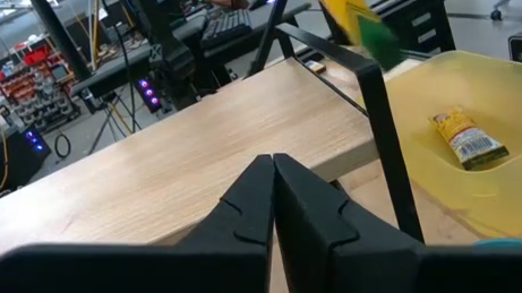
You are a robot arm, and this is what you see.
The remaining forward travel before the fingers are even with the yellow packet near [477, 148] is twenty centimetres.
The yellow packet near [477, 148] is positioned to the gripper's right.
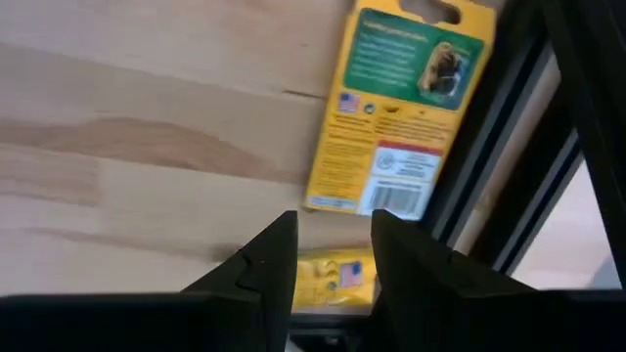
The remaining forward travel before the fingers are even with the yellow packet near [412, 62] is seven centimetres.
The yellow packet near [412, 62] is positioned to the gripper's right.
